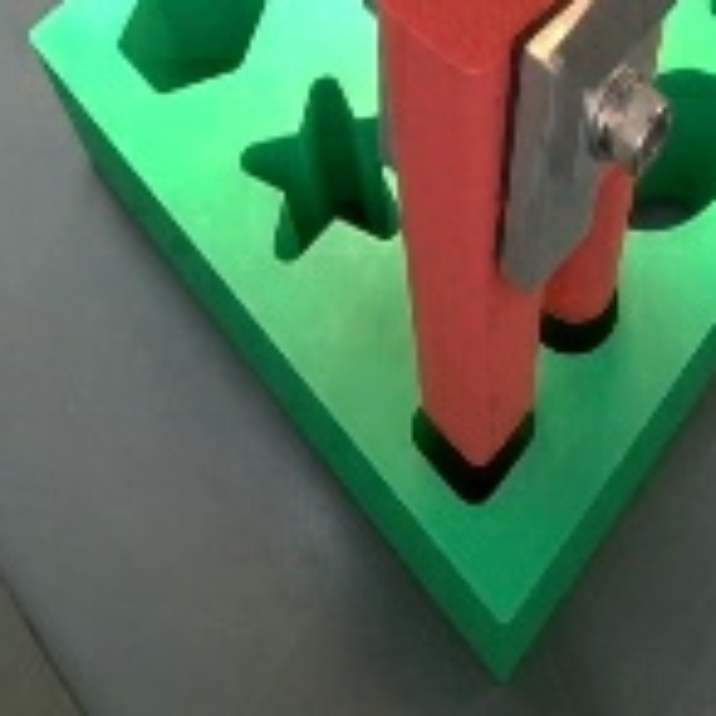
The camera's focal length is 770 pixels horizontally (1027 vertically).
Q1. how far away is the spot at (409, 502) from the camera in this shot
Report lengths in inches.
A1. approximately 7.7 inches

Q2. between the spot at (448, 581) and the star at pixel (331, 183) which is further from camera
A2. the star at pixel (331, 183)

Q3. Does the green block at pixel (183, 125) or the point at pixel (203, 31) sit farther from the camera?
A3. the point at pixel (203, 31)

Q4. Range to the spot at (100, 512)? Report lengths in inches.
A4. approximately 10.4 inches

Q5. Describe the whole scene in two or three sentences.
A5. A thick green board with shaped cutouts rests on a dark grey surface. Two red pieces stand in holes near the board's lower corner, and a metal part with a bolt is beside the larger one. Other holes, including a star-shaped one, are empty.

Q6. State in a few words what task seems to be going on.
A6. Fitting pegs into matching holes

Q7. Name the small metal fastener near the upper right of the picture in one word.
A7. Bolt

